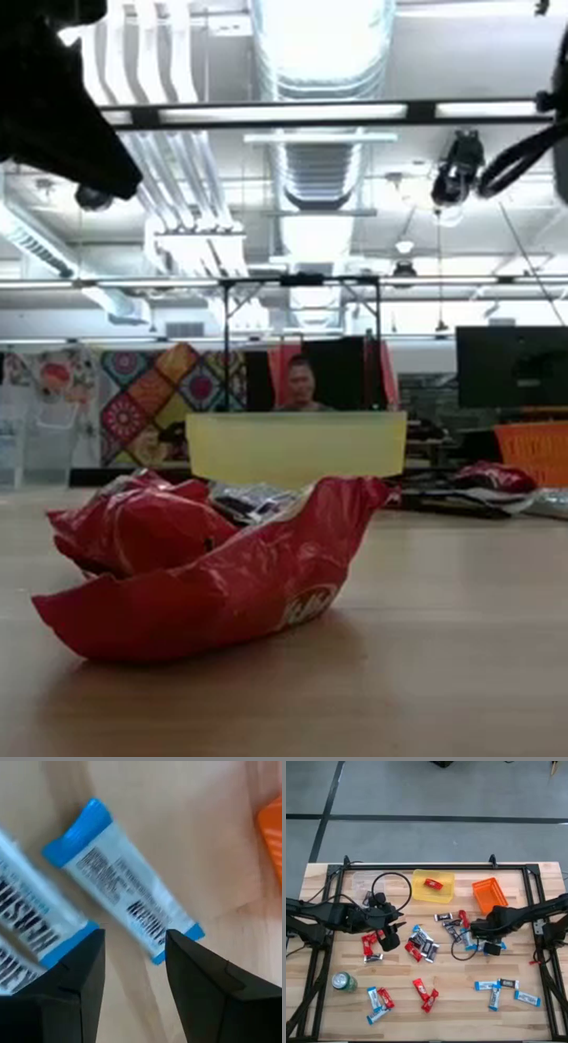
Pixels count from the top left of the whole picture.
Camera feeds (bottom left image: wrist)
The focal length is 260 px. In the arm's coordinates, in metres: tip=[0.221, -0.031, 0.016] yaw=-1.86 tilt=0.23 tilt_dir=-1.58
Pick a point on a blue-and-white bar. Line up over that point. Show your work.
Blue-and-white bar: pixel (118, 897)
Spot straight below the gripper: (128, 924)
Gap right in the picture ~ -0.006 m
Gap up in the picture ~ 0.015 m
Picture right, in the arm's axes = (cos(yaw), sin(yaw)) = (cos(-1.86), sin(-1.86)) = (-0.285, -0.958)
Picture up, in the arm's axes = (-sin(yaw), cos(yaw)) = (0.958, -0.285)
Move = gap right * picture right + gap up * picture up = -0.006 * (-0.285, -0.958) + 0.015 * (0.958, -0.285) = (0.016, 0.001) m
Goal = tip + move = (0.221, -0.031) + (0.016, 0.001) = (0.237, -0.030) m
Distance to move = sqrt(0.016**2 + 0.001**2) = 0.016 m
Lined up already (within 0.02 m)? 0.016 < 0.02, so yes
